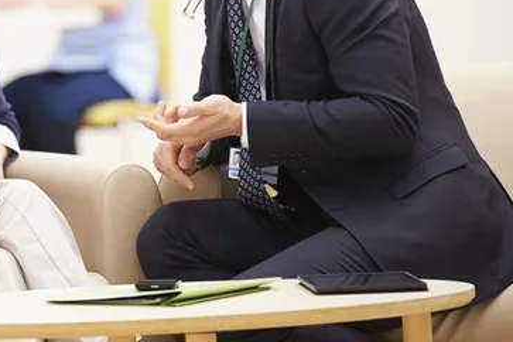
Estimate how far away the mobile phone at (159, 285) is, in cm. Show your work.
Edges: (134, 286), (179, 283)
Physical size across the view ~ 6.4 cm
Apparent size = sqrt((179 - 134)**2 + (286 - 283)**2) = 45 px
Focal length ~ 3620 px
Distance from the camera = focal length * physical size / apparent size = 3620 * 6.4 / 45 = 514.8 cm
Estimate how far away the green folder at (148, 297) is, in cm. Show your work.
Edges: (49, 303), (278, 280)
Physical size across the view ~ 32.6 cm
Apparent size = sqrt((278 - 49)**2 + (303 - 280)**2) = 230 px
Distance from the camera = focal length * physical size / apparent size = 3620 * 32.6 / 230 = 513.1 cm
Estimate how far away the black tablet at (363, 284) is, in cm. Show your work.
Edges: (301, 285), (423, 281)
Physical size across the view ~ 17.5 cm
Apparent size = sqrt((423 - 301)**2 + (285 - 281)**2) = 122 px
Distance from the camera = focal length * physical size / apparent size = 3620 * 17.5 / 122 = 519.3 cm
